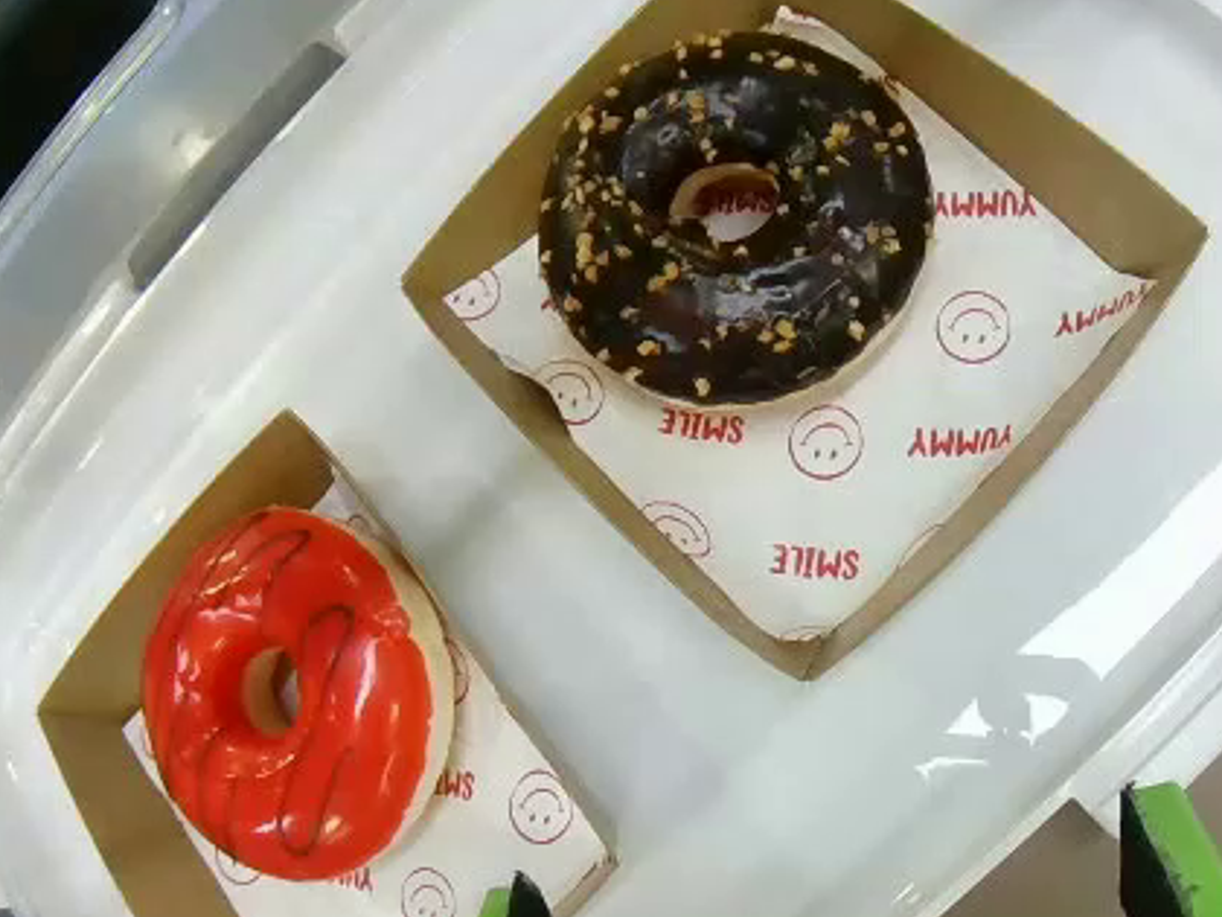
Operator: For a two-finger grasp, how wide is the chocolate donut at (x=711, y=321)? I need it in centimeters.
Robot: 8.9 cm
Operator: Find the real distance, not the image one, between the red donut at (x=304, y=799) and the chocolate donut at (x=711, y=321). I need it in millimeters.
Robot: 150 mm
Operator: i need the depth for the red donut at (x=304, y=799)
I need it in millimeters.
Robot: 238 mm
